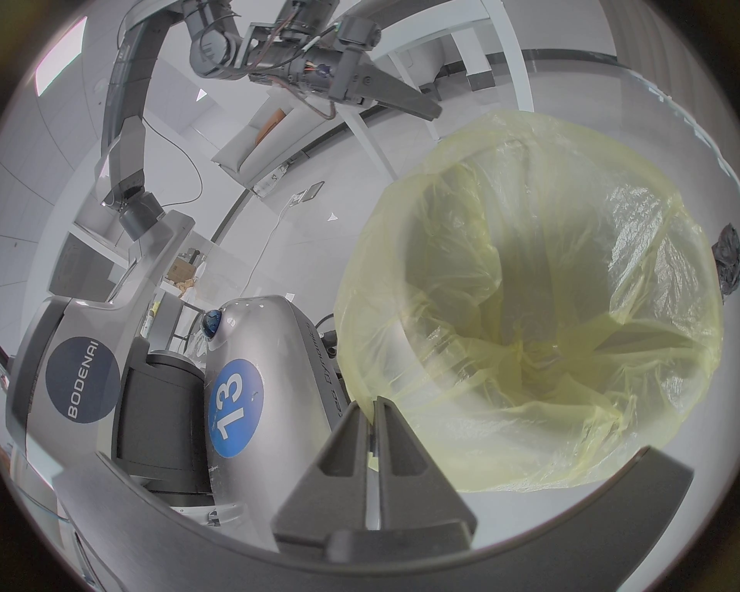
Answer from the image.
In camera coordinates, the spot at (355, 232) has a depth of six hundred forty-five millimetres.
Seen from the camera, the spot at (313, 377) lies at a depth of one hundred fifty-eight millimetres.
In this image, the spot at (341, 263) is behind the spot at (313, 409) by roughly four hundred sixty-three millimetres.
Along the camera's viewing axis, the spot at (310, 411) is one hundred thirty-four millimetres out.
